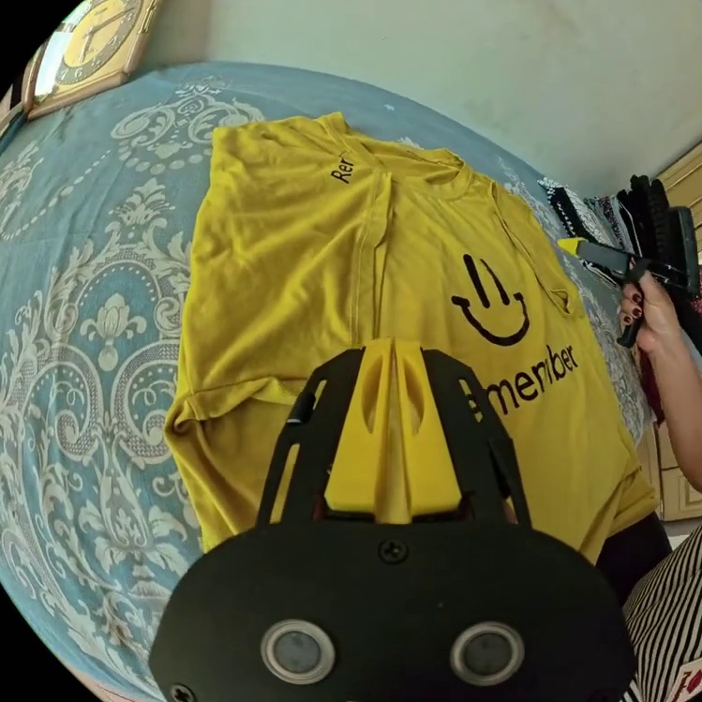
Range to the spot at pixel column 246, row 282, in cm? 21.1 cm
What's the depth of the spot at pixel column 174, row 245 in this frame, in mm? 220 mm
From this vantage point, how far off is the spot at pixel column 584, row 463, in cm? 27.4 cm
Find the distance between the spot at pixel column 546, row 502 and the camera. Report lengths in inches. 9.2 in
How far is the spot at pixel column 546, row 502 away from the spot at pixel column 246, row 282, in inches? 16.2 in
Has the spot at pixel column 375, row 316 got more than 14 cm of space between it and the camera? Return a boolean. true
